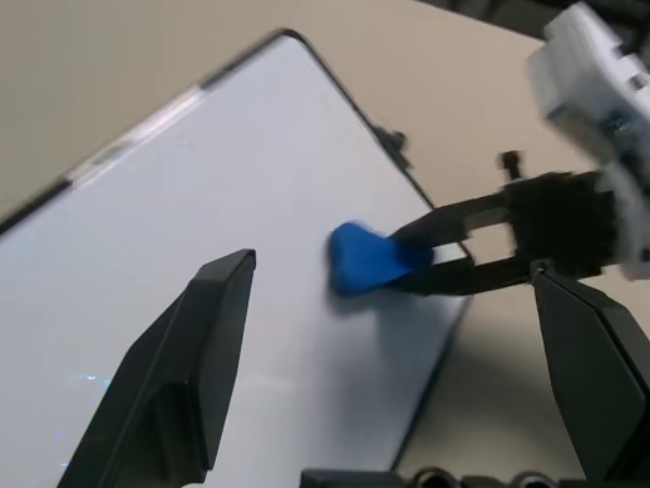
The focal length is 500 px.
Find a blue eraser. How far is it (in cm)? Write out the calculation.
Pixel: (369, 260)
Opposite edges: (331, 259), (433, 259)
Apparent size = 433 - 331 = 102 px
Real size ≈ 6.5 cm
Depth = focal length × real size / apparent size = 500 × 6.5 / 102 = 31.9 cm
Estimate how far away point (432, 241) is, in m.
0.296
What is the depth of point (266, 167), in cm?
29.3
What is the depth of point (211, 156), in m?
0.273
